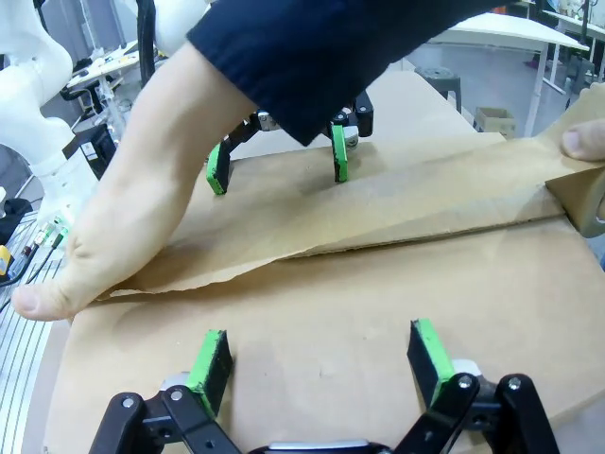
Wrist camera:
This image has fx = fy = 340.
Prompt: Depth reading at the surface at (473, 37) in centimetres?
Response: About 116.5 cm

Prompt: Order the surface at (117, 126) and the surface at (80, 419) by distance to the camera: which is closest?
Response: The surface at (80, 419)

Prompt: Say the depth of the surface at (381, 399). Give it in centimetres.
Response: About 12.7 cm

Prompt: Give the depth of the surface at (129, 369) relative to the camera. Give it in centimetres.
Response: About 14.9 cm

